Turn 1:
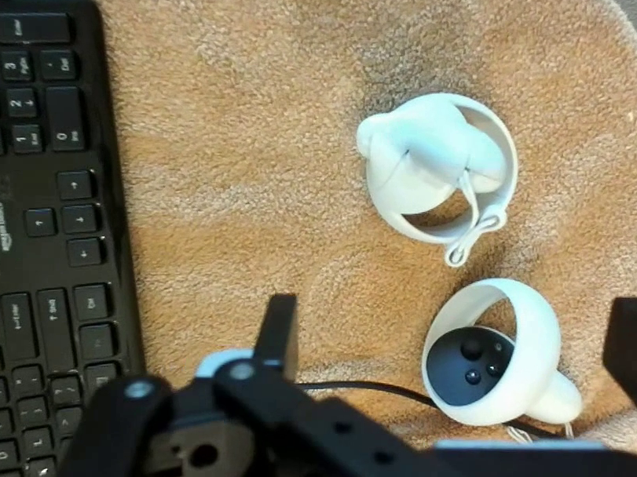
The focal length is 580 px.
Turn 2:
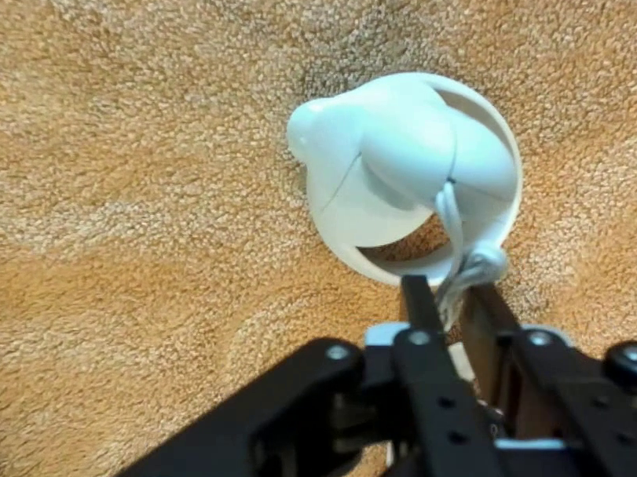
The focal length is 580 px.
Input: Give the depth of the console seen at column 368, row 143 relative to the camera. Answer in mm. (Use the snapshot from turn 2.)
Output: 193
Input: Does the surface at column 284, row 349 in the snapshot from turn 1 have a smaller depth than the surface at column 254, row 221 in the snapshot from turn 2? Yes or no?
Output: yes
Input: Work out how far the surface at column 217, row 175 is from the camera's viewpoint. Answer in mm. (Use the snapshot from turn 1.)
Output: 355
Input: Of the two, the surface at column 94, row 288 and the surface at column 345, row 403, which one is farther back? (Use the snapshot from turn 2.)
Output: surface at column 94, row 288
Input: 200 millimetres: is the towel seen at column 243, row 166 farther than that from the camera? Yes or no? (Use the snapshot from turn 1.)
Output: yes
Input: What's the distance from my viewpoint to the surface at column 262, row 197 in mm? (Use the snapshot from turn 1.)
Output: 361
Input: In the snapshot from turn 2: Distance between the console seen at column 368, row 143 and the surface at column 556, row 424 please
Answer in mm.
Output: 119
